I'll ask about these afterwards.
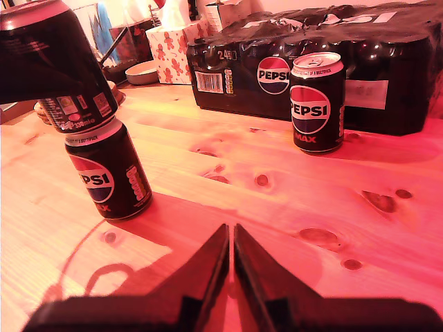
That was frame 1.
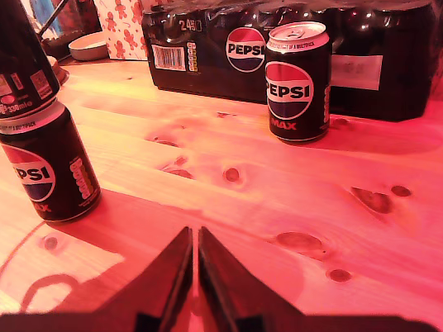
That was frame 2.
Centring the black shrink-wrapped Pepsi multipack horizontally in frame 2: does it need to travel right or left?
left
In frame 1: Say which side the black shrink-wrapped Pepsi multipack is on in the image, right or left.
right
